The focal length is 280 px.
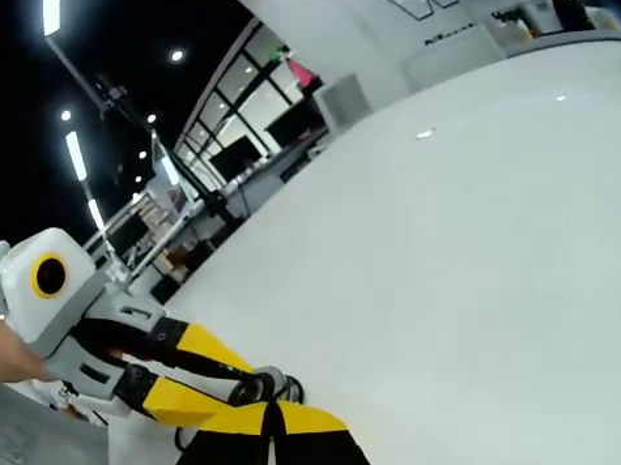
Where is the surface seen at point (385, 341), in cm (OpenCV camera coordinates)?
(4.1, 5.7, 13.5)

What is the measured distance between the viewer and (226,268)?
17.72 inches

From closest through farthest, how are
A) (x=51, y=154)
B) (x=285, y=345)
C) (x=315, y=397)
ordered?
(x=315, y=397) → (x=285, y=345) → (x=51, y=154)

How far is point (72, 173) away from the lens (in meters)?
2.489

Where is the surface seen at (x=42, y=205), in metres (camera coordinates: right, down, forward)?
(-3.397, -0.497, 2.301)

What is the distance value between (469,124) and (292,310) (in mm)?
347

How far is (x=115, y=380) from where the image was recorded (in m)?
0.106

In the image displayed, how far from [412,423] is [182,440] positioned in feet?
0.518

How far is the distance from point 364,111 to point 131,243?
9.722 ft

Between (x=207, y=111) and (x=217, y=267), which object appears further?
(x=207, y=111)

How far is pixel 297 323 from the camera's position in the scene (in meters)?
0.197

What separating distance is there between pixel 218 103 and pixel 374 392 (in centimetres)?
446.7

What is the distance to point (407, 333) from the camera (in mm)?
131

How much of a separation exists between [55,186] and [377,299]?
12.832 feet

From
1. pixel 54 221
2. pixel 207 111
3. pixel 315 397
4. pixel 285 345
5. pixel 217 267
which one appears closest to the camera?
pixel 315 397

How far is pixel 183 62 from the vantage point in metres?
2.641

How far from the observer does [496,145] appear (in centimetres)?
23.3

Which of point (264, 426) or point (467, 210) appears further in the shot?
point (467, 210)

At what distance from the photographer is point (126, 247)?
2.841m

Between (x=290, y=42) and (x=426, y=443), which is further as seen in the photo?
(x=290, y=42)

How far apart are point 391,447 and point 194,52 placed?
366.1 cm

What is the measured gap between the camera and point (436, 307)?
0.438 feet

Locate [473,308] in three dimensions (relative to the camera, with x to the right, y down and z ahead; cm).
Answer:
(8.3, 3.5, 11.7)
